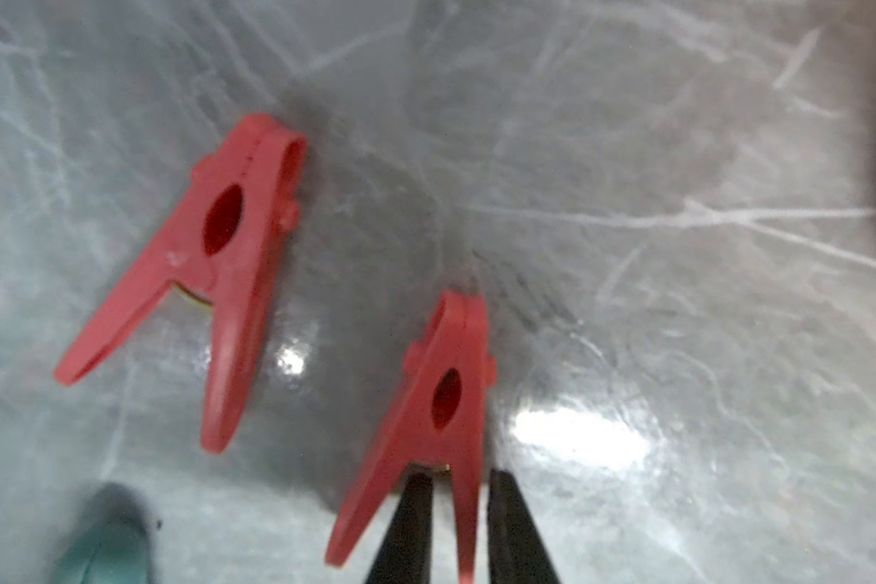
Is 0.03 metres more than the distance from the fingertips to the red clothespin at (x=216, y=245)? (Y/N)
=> N
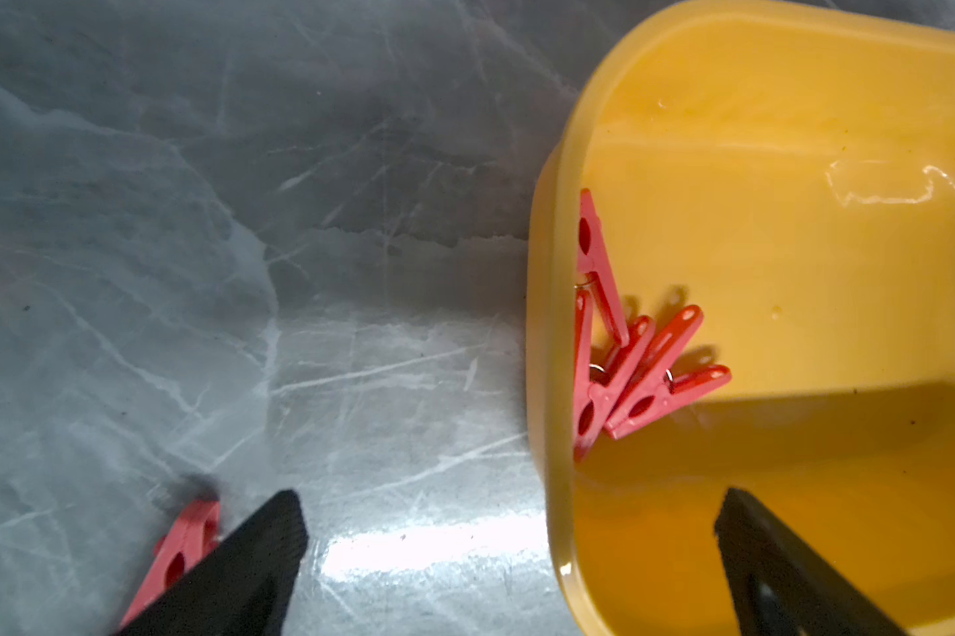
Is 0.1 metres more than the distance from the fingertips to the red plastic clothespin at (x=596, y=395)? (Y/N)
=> Y
